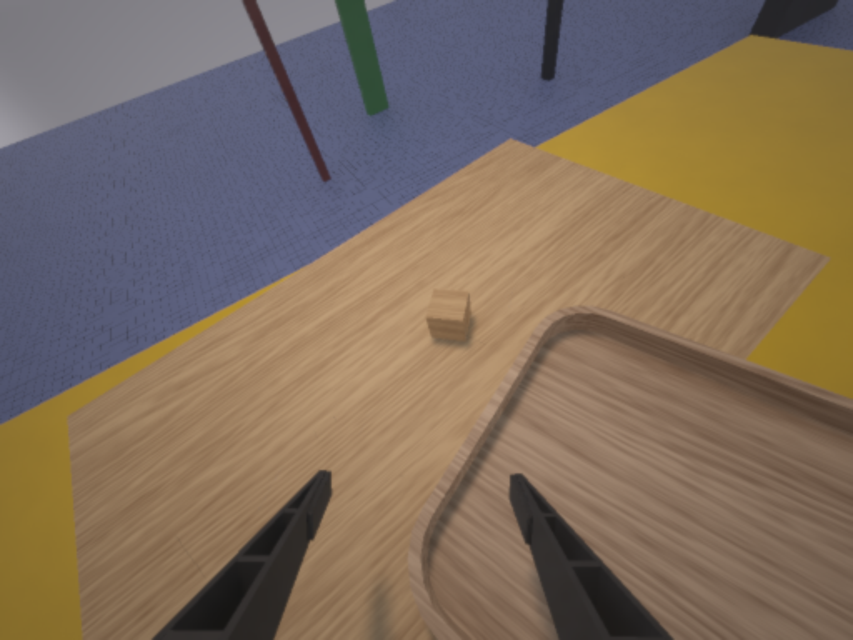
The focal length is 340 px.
how far is the block at [448, 314] off the gripper centerline, left or right?
Answer:
1.9 centimeters right
Please state the horizontal and vertical adjustment that aligns the gripper's axis with the tray at [648, 489].
Answer:
12.4 centimeters right; 3.3 centimeters down
what's the in-plane offset to pixel [2, 495] from the tool tip's line
Answer:
31.0 centimeters left; 8.0 centimeters down
Is the target, pixel [708, 537], left or right of where the fingers are?
Answer:
Right
Where do I need to move, side to side and up and down, to be pointing at pixel [723, 607]?
Answer:
13.7 centimeters right; 6.6 centimeters down
Along the gripper frame's vertical axis, how far is the block at [448, 314] from where the gripper points?
Answer:
5.3 centimeters up
